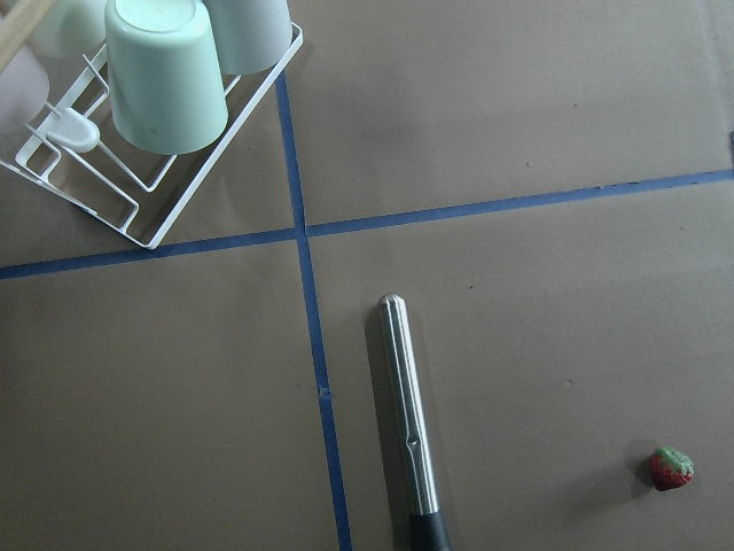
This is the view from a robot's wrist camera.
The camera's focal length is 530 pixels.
Question: The spot at pixel <360, 378> is less than 0.9 m from camera, true?
Answer: Yes

Question: Work out how far the spot at pixel <426, 316> is from the spot at pixel <59, 507>. Measure in m.
Answer: 0.325 m

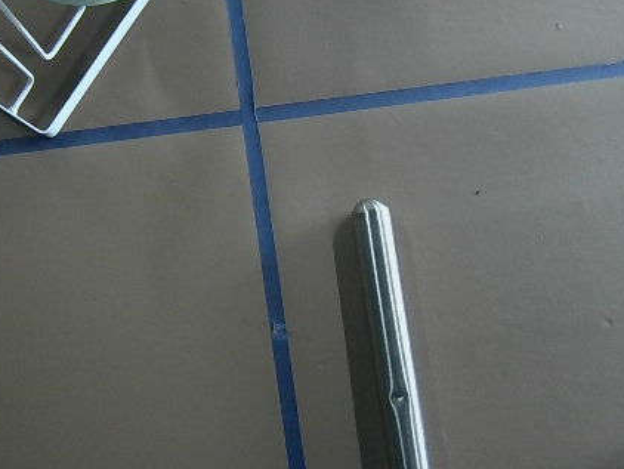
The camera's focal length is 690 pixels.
Question: The spot at pixel <321, 113> is less than 0.2 m from camera, true?
Answer: No

Question: Work out how far the spot at pixel <39, 261> is from the spot at pixel <321, 113>. Measure in m.
Answer: 0.196 m

